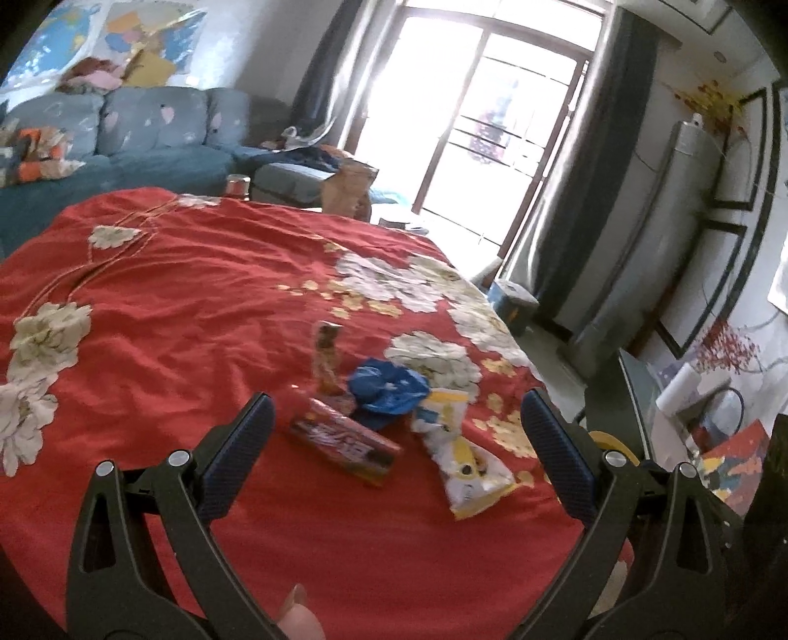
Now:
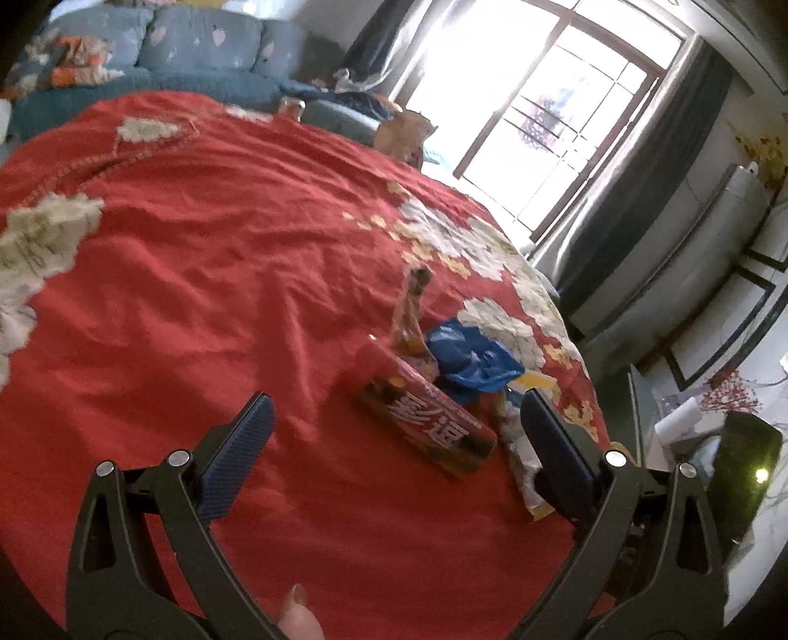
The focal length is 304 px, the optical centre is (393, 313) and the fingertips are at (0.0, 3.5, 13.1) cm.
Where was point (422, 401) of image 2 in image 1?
[332, 428]
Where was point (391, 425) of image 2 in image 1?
[314, 449]
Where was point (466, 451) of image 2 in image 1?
[374, 463]
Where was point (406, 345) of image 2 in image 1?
[325, 388]
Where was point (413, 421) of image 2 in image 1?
[328, 444]
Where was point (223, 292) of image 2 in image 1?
[187, 368]
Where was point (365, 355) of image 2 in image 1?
[287, 400]
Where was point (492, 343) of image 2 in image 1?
[405, 372]
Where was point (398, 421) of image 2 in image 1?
[317, 445]
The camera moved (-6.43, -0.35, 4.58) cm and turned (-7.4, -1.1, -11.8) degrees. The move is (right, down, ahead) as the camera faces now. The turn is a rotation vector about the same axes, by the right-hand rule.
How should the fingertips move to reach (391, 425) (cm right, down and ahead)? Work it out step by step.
In image 1: (314, 449)
Lens distortion: too large to triangulate
Depth ≈ 15.4 cm
Right of the camera ≈ -0.1 cm
Down from the camera ≈ 6.0 cm
From the fingertips = (right, down, depth) - fingertips = (-0.1, 6.0, 15.4) - (0.0, 3.5, 13.1) = (-0.1, 2.5, 2.3) cm
Would the fingertips close on that exact spot? no
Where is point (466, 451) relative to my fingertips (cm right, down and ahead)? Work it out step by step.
In image 1: (374, 463)
Lens distortion: too large to triangulate
Depth ≈ 14.3 cm
Right of the camera ≈ 3.8 cm
Down from the camera ≈ 7.2 cm
From the fingertips = (right, down, depth) - fingertips = (3.8, 7.2, 14.3) - (0.0, 3.5, 13.1) = (3.8, 3.7, 1.2) cm
Would the fingertips close on that exact spot? no
